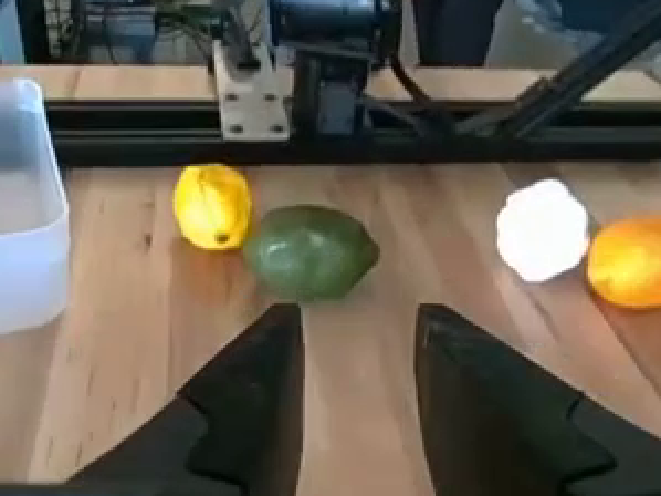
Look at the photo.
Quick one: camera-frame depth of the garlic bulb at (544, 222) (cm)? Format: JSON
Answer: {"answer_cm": 42.4}
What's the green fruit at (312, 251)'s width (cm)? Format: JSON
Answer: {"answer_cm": 6.2}
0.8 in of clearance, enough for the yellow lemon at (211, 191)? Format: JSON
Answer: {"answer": false}
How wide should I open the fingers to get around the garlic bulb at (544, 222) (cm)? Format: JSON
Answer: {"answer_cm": 5.7}
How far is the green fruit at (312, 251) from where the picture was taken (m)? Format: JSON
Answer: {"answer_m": 0.394}
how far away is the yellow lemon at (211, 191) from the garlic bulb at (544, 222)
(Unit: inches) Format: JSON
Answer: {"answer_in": 7.8}
